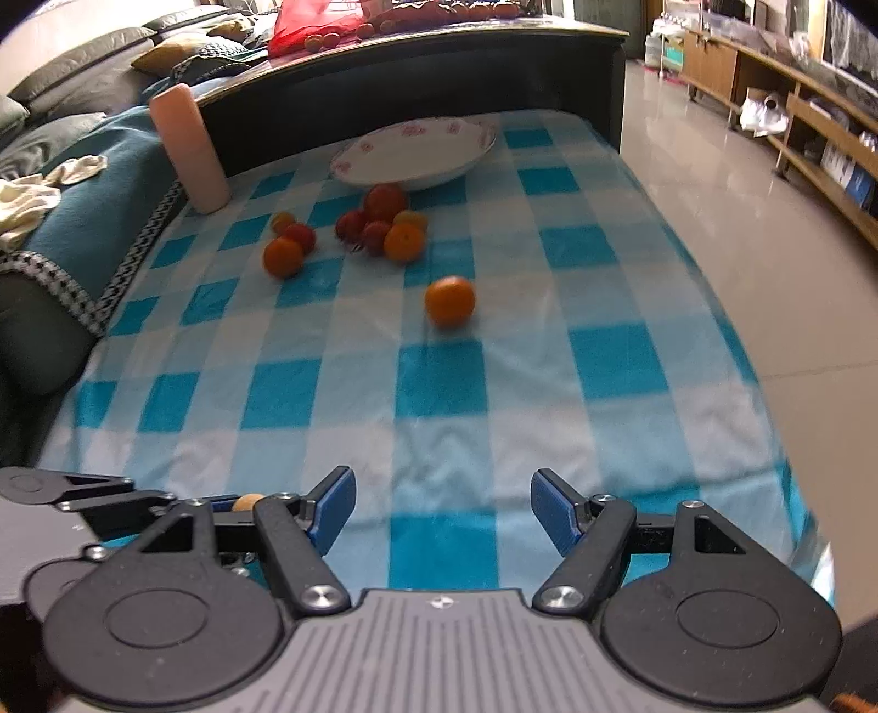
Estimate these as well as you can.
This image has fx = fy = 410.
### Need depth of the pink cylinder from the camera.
It's roughly 37.8 centimeters from the lens.

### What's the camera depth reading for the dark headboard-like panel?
The camera is 41.8 centimeters from the dark headboard-like panel.

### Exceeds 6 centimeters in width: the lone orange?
no

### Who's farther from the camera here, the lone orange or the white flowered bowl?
The white flowered bowl, it's more distant.

